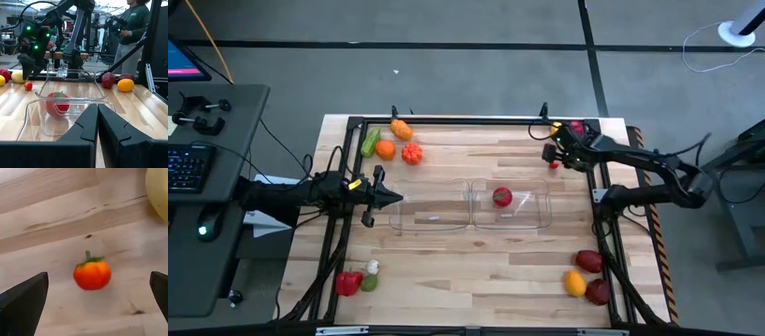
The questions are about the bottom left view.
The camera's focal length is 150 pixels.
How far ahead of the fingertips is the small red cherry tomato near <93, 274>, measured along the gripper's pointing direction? Roughly 1.9 cm ahead of the tips.
